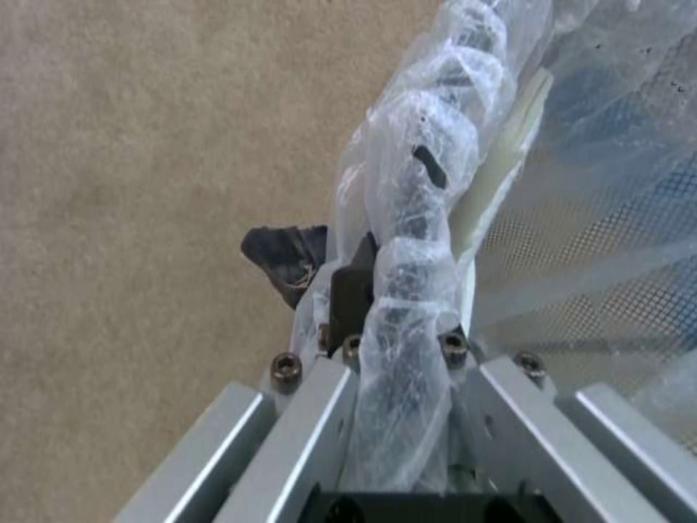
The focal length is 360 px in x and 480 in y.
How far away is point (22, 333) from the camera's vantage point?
1.063 ft

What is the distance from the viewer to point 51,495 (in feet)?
0.969

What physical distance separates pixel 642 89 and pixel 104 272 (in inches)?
17.45

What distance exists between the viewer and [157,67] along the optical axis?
0.452 metres

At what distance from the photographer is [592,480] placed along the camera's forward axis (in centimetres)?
6.1

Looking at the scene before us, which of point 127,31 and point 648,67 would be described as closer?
point 648,67

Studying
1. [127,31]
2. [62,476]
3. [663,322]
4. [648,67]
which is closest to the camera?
[648,67]

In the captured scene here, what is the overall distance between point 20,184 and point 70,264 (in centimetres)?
8.8

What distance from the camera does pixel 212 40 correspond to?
49.0 centimetres

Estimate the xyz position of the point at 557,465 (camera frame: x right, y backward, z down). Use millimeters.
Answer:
(38, -65, 27)

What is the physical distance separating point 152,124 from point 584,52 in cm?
43.8

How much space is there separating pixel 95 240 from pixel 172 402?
6.08 inches

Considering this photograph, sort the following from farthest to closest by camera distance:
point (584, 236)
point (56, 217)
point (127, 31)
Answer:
point (127, 31)
point (56, 217)
point (584, 236)

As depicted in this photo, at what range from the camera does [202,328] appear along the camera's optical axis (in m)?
0.369

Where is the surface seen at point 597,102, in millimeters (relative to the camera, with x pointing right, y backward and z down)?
(131, -187, -65)

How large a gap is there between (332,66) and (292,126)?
4.43 inches

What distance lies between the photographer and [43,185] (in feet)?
1.210

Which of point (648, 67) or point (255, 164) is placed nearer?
point (648, 67)

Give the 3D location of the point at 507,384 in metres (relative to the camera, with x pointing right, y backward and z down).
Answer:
(0.036, -0.082, 0.020)

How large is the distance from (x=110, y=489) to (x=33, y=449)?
0.068 meters

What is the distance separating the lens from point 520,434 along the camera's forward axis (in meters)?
0.074

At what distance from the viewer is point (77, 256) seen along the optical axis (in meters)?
0.357

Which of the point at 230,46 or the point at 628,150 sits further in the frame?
the point at 230,46
